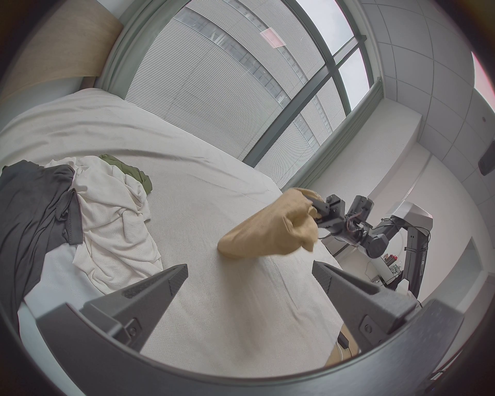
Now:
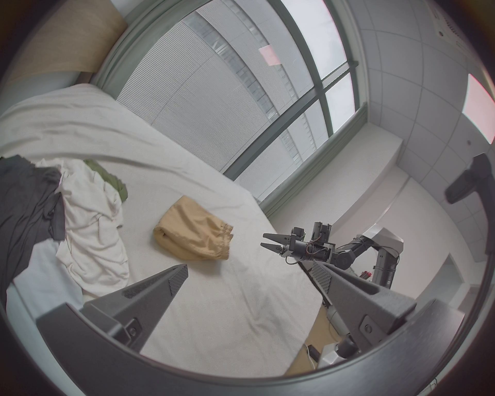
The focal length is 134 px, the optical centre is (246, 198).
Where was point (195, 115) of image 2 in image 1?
[207, 104]
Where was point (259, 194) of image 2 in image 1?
[278, 180]
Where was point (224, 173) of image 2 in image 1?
[243, 161]
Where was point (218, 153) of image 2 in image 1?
[234, 141]
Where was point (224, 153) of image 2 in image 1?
[240, 140]
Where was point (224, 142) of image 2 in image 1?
[240, 129]
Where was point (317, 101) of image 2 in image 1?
[330, 79]
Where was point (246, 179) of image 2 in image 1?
[265, 166]
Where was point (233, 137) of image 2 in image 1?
[248, 124]
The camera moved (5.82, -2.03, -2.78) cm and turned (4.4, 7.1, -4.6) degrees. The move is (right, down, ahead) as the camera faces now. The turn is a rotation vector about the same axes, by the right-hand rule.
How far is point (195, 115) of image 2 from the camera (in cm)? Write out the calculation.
Same point in image 1: (207, 104)
Lens distortion: too large to triangulate
Estimated depth: about 102.1 cm
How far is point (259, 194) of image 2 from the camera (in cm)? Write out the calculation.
Same point in image 1: (278, 180)
Lens distortion: small
Corrected for the turn = (278, 180) rotated by (-4.4, -7.1, 4.6) degrees = (262, 193)
Disparity in x = 262 - 259 = 3 px, too small to triangulate
Estimated depth: about 195.7 cm
